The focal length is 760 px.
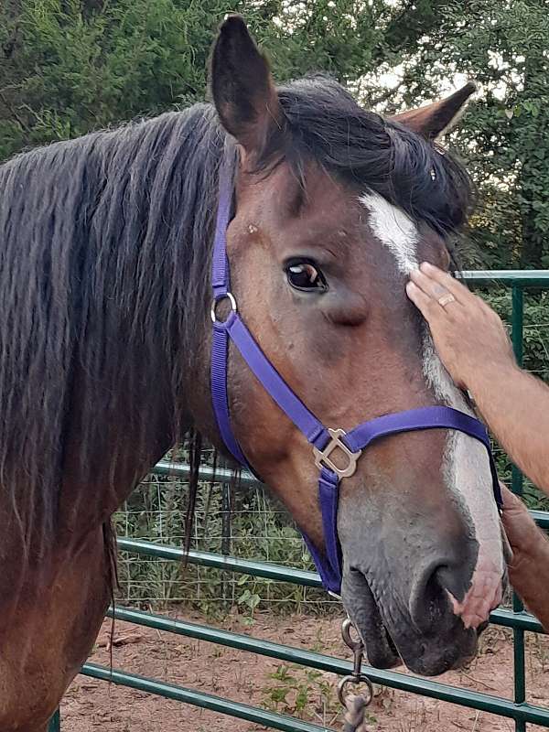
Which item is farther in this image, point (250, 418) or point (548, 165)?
point (548, 165)

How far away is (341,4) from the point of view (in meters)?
7.87

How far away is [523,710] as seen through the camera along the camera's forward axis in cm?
238

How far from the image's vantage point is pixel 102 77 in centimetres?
721

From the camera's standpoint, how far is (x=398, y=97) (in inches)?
348

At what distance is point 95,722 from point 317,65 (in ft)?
19.8

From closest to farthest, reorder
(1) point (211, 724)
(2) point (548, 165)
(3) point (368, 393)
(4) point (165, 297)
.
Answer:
(3) point (368, 393) < (4) point (165, 297) < (1) point (211, 724) < (2) point (548, 165)

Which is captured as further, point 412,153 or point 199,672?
point 199,672

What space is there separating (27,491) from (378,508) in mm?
816

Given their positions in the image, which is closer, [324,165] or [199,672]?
[324,165]

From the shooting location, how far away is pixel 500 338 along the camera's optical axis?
1.37 m

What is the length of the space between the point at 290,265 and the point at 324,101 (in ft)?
1.24

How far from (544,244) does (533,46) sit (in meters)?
2.29

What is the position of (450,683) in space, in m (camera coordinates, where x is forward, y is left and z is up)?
(4.11, -0.95, -1.71)

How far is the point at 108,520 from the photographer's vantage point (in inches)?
75.7

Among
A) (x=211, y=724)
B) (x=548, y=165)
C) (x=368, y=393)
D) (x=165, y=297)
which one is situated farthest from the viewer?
(x=548, y=165)

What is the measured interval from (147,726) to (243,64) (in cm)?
351

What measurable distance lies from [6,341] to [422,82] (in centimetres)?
834

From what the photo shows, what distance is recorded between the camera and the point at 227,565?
296 cm

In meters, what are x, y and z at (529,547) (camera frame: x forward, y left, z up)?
(1.88, -0.63, -0.45)

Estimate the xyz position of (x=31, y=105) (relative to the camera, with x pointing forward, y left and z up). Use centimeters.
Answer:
(762, 242, 260)

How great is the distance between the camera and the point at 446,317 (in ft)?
4.38

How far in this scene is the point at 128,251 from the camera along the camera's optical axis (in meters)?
1.64
